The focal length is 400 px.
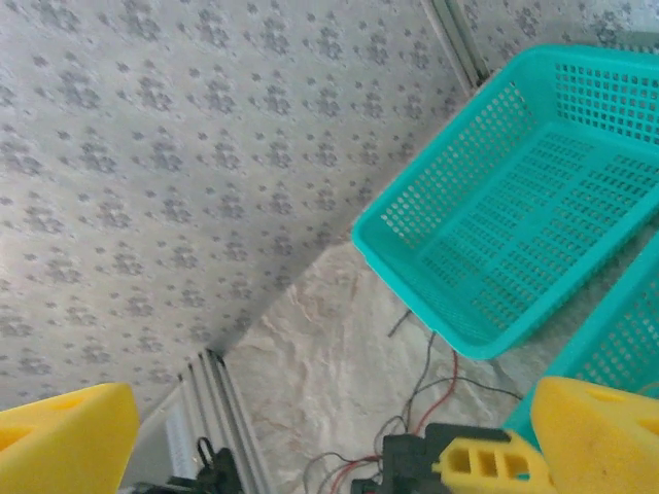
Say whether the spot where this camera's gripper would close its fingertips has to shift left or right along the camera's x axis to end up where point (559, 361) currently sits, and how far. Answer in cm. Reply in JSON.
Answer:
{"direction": "right", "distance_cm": 18.1}

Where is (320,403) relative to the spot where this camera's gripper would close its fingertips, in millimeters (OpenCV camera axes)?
(-15, 183, 466)

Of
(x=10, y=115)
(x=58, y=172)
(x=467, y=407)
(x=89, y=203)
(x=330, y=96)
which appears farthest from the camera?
(x=330, y=96)

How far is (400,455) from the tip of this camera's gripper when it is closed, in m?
0.115

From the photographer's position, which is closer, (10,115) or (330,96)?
(10,115)

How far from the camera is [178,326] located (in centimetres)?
72.9

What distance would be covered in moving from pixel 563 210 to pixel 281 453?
0.489m

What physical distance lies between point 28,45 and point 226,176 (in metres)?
0.280

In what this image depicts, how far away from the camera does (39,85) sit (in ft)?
1.559

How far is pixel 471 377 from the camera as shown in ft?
1.498

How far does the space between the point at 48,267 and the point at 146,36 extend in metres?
0.353

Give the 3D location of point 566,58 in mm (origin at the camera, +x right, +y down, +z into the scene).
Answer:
(282, -227, 476)

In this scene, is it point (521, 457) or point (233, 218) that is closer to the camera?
point (521, 457)

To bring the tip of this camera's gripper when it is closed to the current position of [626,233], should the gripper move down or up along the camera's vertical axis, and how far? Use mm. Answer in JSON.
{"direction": "up", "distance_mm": 48}

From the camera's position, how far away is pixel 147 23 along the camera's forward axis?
0.492m

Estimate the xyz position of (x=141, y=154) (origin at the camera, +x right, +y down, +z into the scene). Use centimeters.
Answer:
(-26.6, -13.0, 56.2)

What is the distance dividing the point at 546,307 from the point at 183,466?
613 mm

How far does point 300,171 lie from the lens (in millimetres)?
687

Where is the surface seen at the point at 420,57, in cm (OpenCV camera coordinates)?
(15.3, -32.5, 68.1)

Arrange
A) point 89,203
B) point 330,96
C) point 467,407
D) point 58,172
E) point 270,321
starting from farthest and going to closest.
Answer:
point 270,321, point 330,96, point 89,203, point 58,172, point 467,407

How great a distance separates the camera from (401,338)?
21.15 inches

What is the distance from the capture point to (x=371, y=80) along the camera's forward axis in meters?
0.662

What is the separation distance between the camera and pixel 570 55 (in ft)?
1.538

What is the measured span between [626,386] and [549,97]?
37.1cm

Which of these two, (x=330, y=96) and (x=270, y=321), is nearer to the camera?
(x=330, y=96)

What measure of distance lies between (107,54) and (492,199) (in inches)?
20.90

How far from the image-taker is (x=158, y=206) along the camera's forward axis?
1.993 feet
